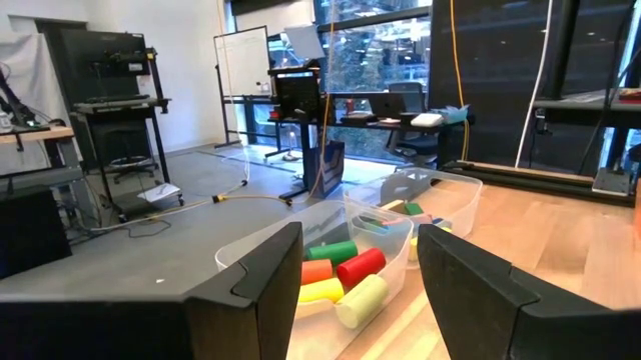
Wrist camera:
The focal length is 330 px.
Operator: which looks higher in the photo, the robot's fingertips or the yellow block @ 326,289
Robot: the robot's fingertips
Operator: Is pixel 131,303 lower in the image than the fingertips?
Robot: yes
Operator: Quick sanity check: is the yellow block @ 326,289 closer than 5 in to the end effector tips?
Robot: no
